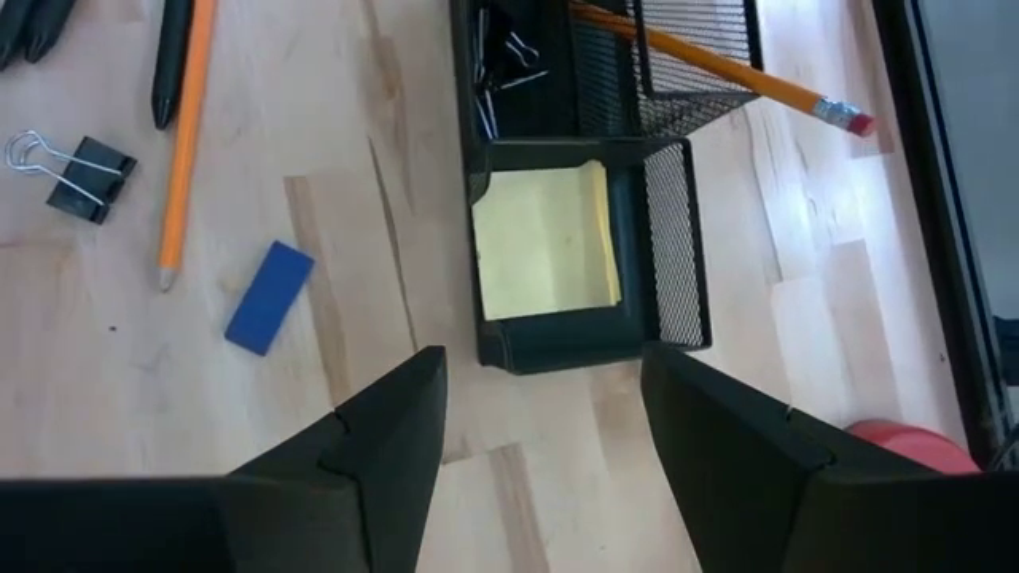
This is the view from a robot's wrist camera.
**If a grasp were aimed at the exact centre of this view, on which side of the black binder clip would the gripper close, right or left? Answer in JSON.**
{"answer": "right"}

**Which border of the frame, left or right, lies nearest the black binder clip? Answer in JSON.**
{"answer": "left"}

